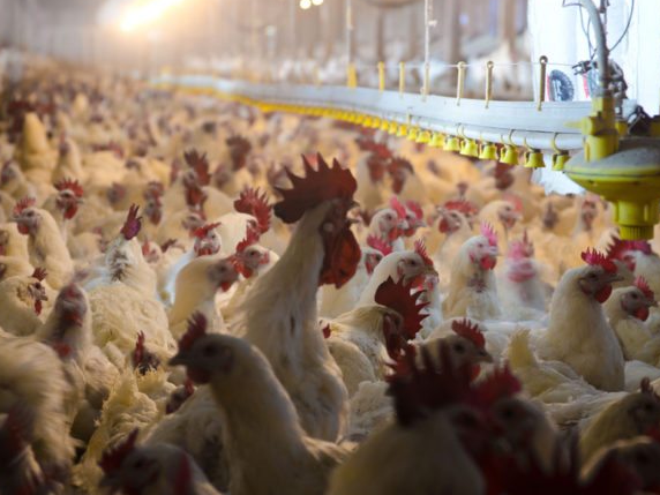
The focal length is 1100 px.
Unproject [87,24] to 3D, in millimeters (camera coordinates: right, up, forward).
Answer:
(-13892, 12740, 63498)

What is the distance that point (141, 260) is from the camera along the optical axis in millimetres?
5150

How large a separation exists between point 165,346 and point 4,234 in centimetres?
183

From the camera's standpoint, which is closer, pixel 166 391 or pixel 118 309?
pixel 166 391

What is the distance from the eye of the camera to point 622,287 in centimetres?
504

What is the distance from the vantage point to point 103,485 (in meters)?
2.33

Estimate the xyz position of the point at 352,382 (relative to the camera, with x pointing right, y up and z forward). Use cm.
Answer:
(7, -44, 361)

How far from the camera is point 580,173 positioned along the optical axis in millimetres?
2608

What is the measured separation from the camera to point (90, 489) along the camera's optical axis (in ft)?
9.70

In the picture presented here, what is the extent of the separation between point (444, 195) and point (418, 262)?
177 inches

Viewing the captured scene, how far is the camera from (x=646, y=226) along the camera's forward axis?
8.74 ft

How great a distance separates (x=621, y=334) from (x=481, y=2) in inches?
729

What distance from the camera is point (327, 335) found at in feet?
12.2

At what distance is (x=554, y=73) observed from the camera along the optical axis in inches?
209

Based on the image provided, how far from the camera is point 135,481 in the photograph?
7.54 feet

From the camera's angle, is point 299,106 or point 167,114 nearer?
point 299,106

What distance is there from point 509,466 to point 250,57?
17.8m

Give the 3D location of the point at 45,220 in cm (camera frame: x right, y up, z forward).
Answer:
(-143, 13, 559)

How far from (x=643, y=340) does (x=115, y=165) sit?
649 cm

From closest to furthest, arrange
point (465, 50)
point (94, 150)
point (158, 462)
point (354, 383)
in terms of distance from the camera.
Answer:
point (158, 462)
point (354, 383)
point (94, 150)
point (465, 50)

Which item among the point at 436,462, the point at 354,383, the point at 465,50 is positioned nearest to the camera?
the point at 436,462

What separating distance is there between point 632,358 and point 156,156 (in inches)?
293

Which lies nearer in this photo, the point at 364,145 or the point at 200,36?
the point at 364,145
